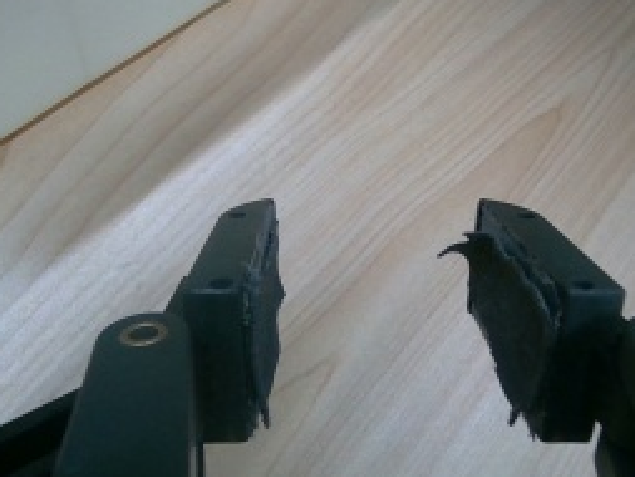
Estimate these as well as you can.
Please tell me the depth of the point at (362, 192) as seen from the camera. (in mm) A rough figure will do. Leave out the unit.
188
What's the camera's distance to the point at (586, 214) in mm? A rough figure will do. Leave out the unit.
201
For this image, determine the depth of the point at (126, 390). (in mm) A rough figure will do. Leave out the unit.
64
